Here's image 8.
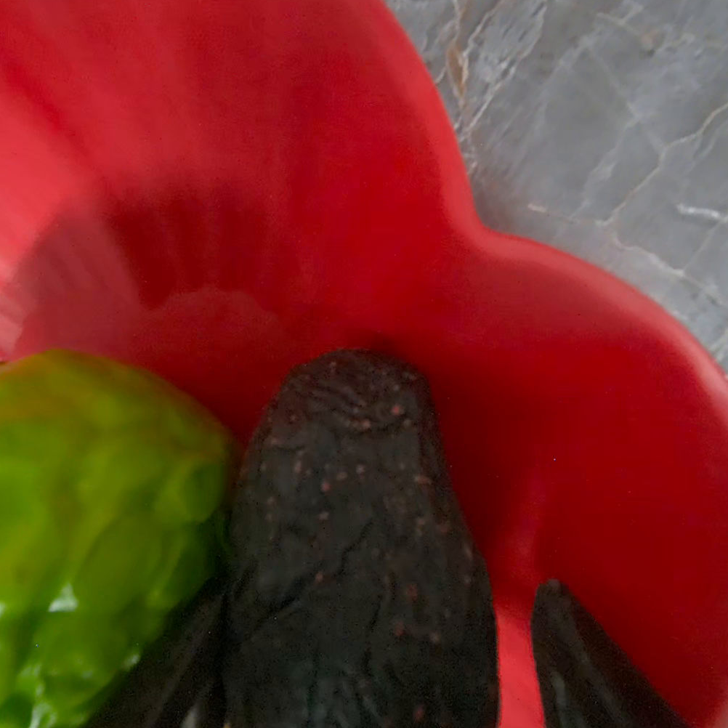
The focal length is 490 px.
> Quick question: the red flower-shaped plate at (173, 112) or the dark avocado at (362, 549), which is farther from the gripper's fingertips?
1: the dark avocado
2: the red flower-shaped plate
2: the red flower-shaped plate
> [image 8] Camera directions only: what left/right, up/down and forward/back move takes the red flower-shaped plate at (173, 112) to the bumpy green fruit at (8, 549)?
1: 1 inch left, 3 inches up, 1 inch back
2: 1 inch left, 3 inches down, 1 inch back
2: 1 inch left, 3 inches down, 1 inch back
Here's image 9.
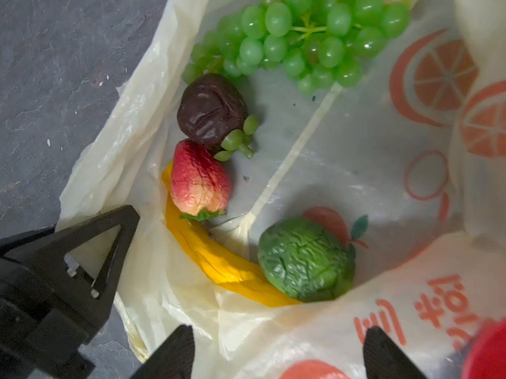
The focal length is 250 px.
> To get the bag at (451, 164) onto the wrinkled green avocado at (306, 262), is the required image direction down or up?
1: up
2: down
2: down
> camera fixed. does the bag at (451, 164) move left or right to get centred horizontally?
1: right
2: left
2: left
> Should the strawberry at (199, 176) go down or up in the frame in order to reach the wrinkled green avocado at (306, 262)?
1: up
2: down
2: down
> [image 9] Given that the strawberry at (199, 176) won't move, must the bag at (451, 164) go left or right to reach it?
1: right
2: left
2: left
